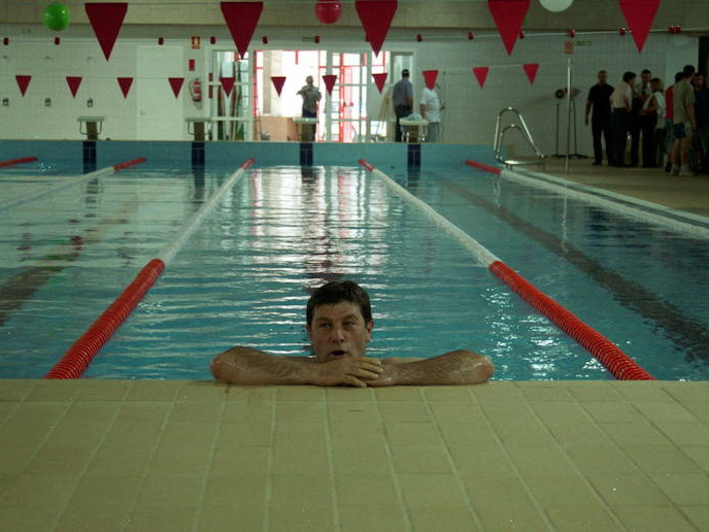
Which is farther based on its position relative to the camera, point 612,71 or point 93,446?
point 612,71

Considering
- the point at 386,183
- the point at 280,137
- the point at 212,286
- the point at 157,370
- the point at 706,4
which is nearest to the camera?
the point at 157,370

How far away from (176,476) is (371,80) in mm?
18121

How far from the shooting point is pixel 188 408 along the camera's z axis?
261 cm

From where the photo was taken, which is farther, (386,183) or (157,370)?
(386,183)

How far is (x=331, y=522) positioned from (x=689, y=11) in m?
17.6

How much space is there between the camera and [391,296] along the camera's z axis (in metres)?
5.23

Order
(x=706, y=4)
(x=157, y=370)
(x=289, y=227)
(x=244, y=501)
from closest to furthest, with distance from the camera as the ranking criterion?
(x=244, y=501), (x=157, y=370), (x=289, y=227), (x=706, y=4)

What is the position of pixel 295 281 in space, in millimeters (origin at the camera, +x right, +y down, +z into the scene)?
(-318, 86, 5626)

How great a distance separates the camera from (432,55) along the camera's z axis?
1878 cm

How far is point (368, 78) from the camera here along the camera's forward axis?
763 inches

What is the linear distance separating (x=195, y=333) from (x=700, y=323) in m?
2.26

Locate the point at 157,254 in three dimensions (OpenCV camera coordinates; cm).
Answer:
(-120, -7, 639)

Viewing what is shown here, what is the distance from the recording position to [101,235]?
7.46 meters

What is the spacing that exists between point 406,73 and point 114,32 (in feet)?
29.0

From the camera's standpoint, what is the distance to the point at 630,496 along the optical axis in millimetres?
2070

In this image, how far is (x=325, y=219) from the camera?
8.64 m

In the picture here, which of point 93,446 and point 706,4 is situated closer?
point 93,446

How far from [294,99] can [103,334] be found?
20918mm

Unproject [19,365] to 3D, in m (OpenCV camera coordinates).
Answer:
(-1.25, 0.37, 3.94)

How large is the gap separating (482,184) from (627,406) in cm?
1027

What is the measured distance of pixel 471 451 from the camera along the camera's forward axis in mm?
2325

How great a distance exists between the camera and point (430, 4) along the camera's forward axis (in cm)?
1804
